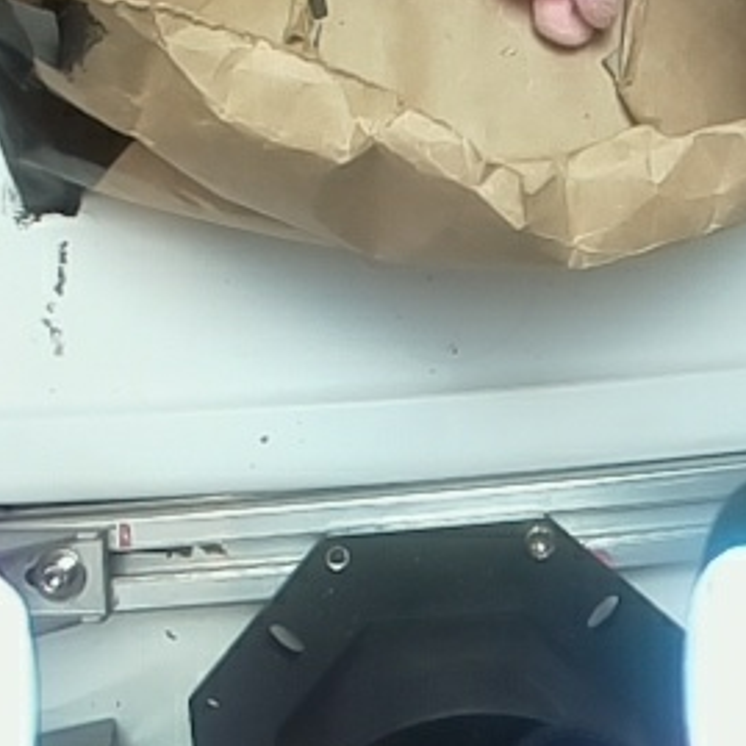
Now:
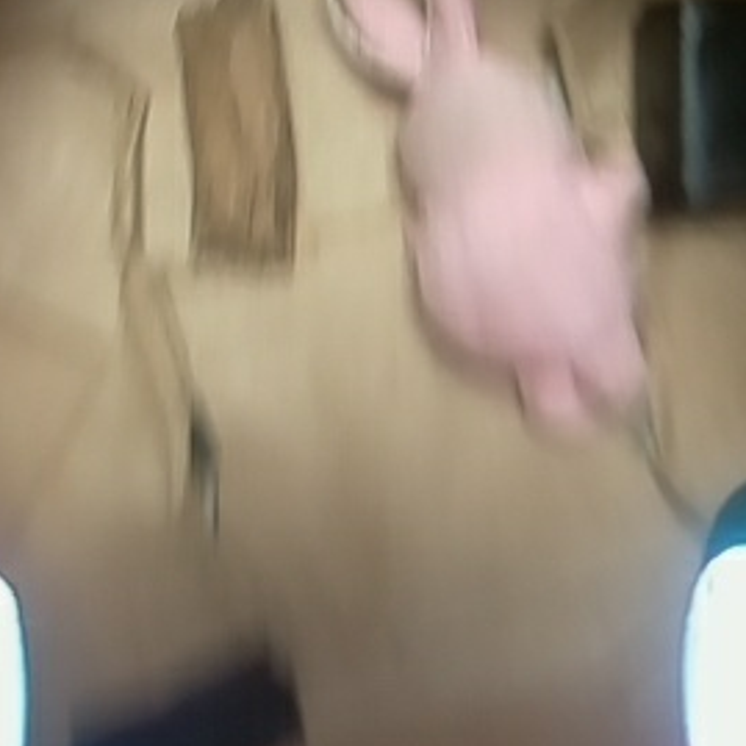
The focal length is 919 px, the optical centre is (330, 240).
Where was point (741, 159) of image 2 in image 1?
out of view
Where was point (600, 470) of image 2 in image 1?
[578, 77]
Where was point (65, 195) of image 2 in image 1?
out of view
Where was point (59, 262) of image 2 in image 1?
out of view
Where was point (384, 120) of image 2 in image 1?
out of view
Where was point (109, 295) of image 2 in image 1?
out of view
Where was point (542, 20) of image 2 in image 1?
out of view
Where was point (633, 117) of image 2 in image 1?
out of view
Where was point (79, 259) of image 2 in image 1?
out of view
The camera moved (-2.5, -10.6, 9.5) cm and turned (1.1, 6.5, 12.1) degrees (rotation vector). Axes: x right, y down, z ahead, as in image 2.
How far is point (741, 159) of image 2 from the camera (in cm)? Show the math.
In image 1: out of view, so can't triangulate
Estimated depth ≈ 18.2 cm
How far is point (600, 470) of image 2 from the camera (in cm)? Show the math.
In image 1: (578, 77)
Lens distortion: small
Corrected for the turn = (578, 77) rotated by (-1.1, -6.5, -12.1) degrees = (433, 62)
Disparity in y = 62 - 470 = -408 px
Pixels from centre = 62 - 240 = -178 px
Depth = (focal length × move down - pixels from centre × move ahead) / disparity = (919 × (-10.6) - (-178) × 9.5) / (-408) = (-9741.4 - (-1691)) / (-408) = -8050.4 / (-408) = 19.7 cm
